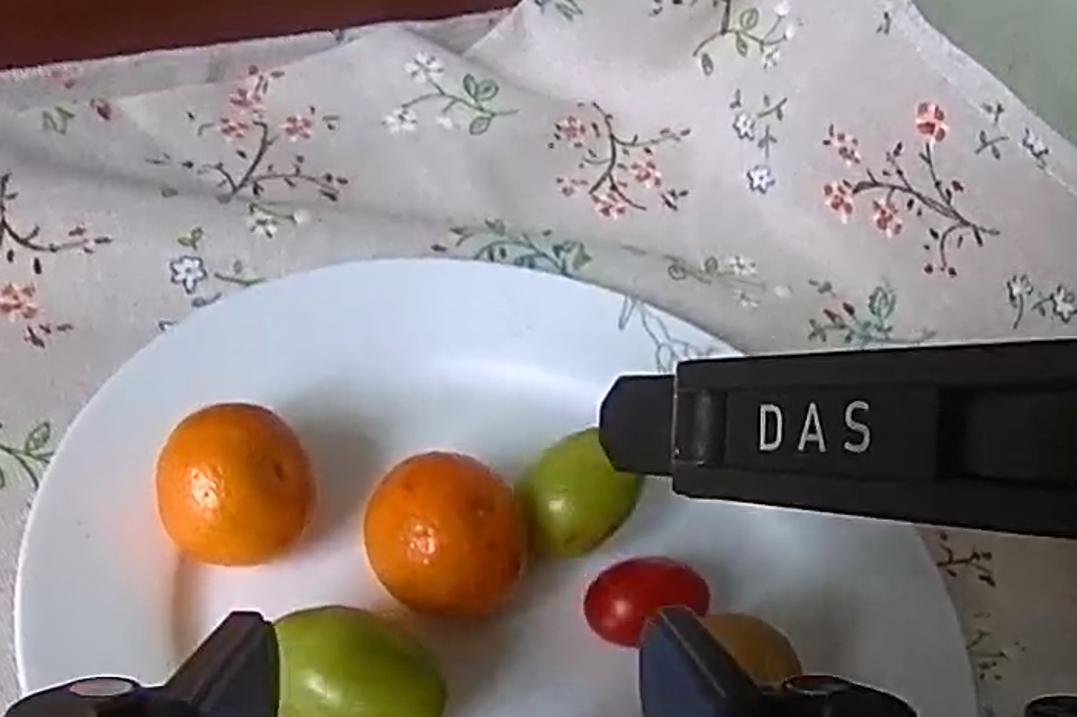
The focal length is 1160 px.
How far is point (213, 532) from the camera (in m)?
0.22
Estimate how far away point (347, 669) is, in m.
0.19
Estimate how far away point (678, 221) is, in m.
0.36
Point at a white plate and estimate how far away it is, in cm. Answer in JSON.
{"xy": [389, 361], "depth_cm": 27.7}
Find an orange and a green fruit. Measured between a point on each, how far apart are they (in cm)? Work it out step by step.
Orange: at (235, 488), depth ~ 21.5 cm
Green fruit: at (364, 696), depth ~ 19.2 cm
Gap across the image ~ 4.3 cm
Depth gap = 21.5 - 19.2 = 2.3 cm
Straight-line distance = sqrt(gap across the image**2 + depth gap**2) = sqrt(4.3**2 + 2.3**2) = 4.9 cm
